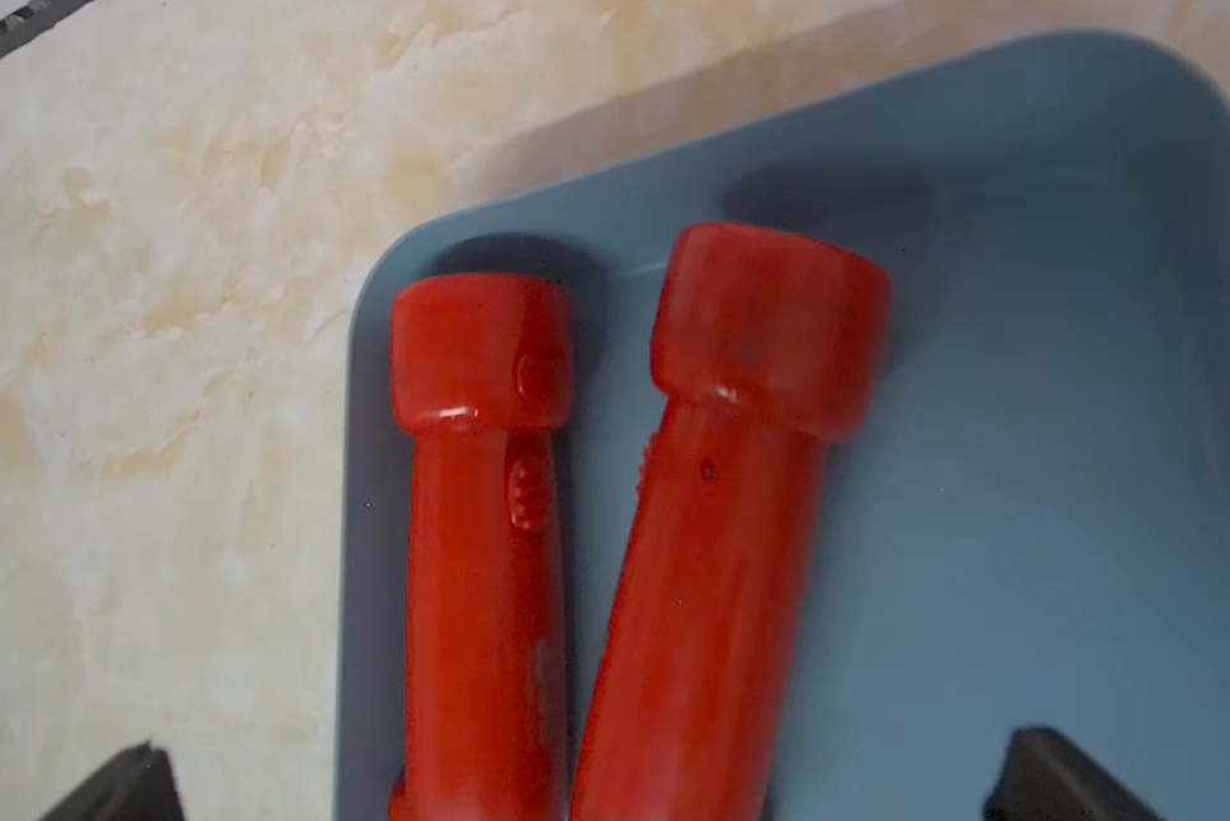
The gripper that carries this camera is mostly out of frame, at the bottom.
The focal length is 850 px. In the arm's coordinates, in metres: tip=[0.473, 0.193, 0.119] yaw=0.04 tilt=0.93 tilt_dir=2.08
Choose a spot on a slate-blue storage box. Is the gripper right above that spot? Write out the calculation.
Slate-blue storage box: at (1115, 494)
Spot straight below the gripper: (847, 723)
Offset right in the picture ≈ 0.054 m
Offset up in the picture ≈ 0.040 m
Picture right, in the arm's axes = (cos(yaw), sin(yaw)) = (cos(0.04), sin(0.04)) = (0.999, 0.040)
Picture up, in the arm's axes = (-sin(yaw), cos(yaw)) = (-0.040, 0.999)
Move = offset right * picture right + offset up * picture up = 0.054 * (0.999, 0.040) + 0.040 * (-0.040, 0.999) = (0.052, 0.042) m
Goal = tip + move = (0.473, 0.193) + (0.052, 0.042) = (0.525, 0.235) m
Length of the move = sqrt(0.052^2 + 0.042^2) = 0.067 m
Lined up (within 0.02 m)? 0.067 >= 0.02, so no
